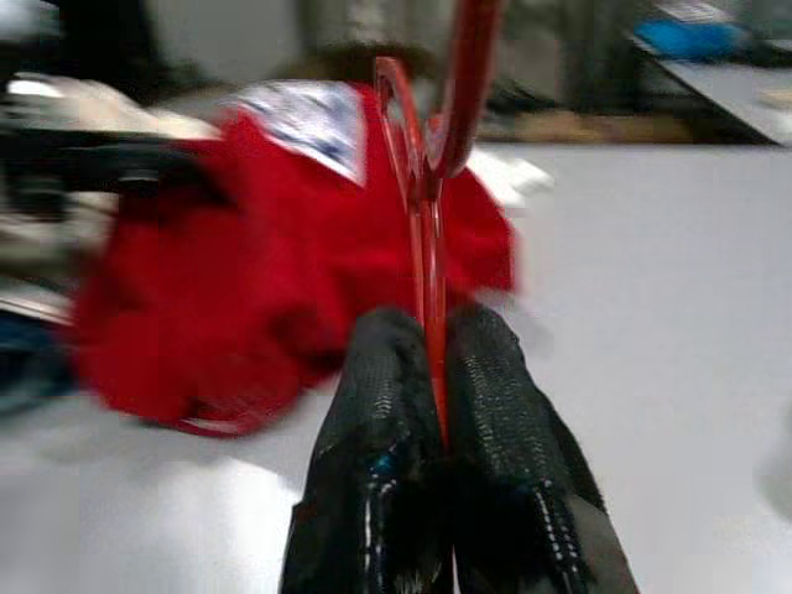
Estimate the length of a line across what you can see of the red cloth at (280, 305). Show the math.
Real size ≈ 13.7 cm
Endpoints: (191, 188), (332, 372)
Size in the image = √((332 − 191)² + (372 − 188)²) = 232 px
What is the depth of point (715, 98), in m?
0.89
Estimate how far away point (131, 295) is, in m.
0.29
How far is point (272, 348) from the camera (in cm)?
25.7
